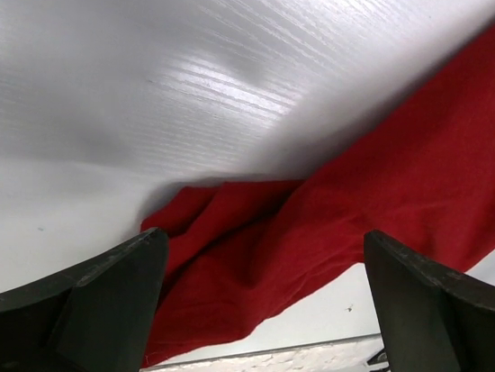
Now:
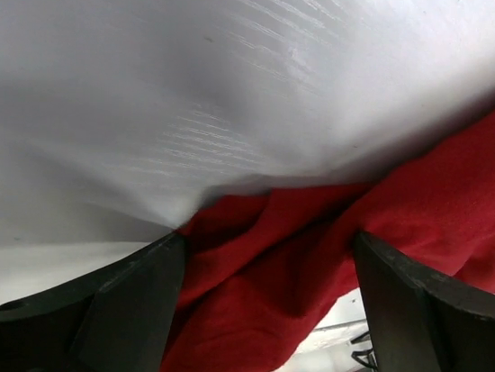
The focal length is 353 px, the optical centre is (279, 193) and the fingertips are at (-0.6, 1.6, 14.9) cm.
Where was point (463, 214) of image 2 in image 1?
[374, 191]
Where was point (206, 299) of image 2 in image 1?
[182, 274]
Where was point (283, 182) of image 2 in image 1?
[234, 178]
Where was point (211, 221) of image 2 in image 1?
[176, 211]
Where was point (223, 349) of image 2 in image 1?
[196, 315]
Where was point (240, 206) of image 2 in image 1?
[197, 197]
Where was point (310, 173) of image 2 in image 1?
[256, 170]
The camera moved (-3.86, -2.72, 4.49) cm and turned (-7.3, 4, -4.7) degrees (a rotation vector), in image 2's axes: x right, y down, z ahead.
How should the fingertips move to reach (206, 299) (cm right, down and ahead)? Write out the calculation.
In image 1: (182, 274)
Lens distortion: small
Corrected for the turn = (182, 274) rotated by (7.3, -4, 4.7) degrees = (153, 220)
Disparity in y = 220 − 299 = -79 px
Pixels from centre = 220 − 193 = 27 px
Depth = (focal length × move down − pixels from centre × move ahead) ÷ disparity = (353 × (-2.72) − 27 × 4.49) ÷ (-79) = (-960.16 − 121.23) ÷ (-79) = -1081.39 ÷ (-79) = 13.7 cm
Right of the camera = (x − centre x) × depth ÷ focal length = (206 − 279) × 13.7 ÷ 353 = -2.8 cm
Down from the camera = (y − centre y) × depth ÷ focal length = (299 − 193) × 13.7 ÷ 353 = 4.1 cm
From the fingertips = (right, down, depth) − fingertips = (-2.8, 4.1, 13.7) − (-0.6, 1.6, 14.9) = (-2.2, 2.5, -1.2) cm
If I closed now, would that point be between the fingertips? maybe
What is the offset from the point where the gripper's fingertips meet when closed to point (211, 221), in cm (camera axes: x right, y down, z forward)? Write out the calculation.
In image 1: (176, 211)
Lens distortion: small
Corrected for the turn = (176, 211) rotated by (7.3, -4, 4.7) degrees = (149, 156)
Disparity in y = 156 − 221 = -65 px
Pixels from centre = 156 − 193 = -37 px
Depth = (focal length × move down − pixels from centre × move ahead) ÷ disparity = (353 × (-2.72) − (-37) × 4.49) ÷ (-65) = (-960.16 − (-166.13)) ÷ (-65) = -794.03 ÷ (-65) = 12.2 cm
Right of the camera = (x − centre x) × depth ÷ focal length = (211 − 279) × 12.2 ÷ 353 = -2.4 cm
Down from the camera = (y − centre y) × depth ÷ focal length = (221 − 193) × 12.2 ÷ 353 = 1.0 cm
From the fingertips = (right, down, depth) − fingertips = (-2.4, 1.0, 12.2) − (-0.6, 1.6, 14.9) = (-1.8, -0.6, -2.7) cm
If I closed now, would that point be between the fingertips? no
